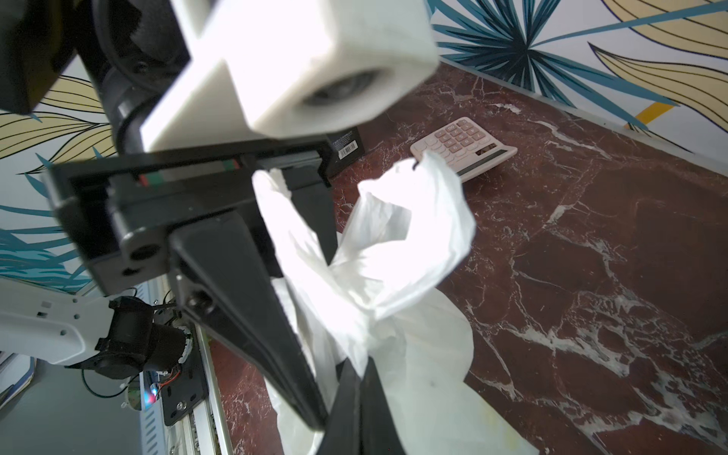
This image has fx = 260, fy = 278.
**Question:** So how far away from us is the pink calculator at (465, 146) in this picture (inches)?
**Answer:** about 17.2 in

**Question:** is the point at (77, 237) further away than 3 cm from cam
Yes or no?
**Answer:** yes

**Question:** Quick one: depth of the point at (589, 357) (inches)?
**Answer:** about 11.1 in

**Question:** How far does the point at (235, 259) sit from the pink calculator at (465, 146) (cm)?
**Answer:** about 43.9 cm

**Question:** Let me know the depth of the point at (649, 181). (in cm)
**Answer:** about 34.3 cm

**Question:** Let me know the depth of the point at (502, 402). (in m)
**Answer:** about 0.287 m

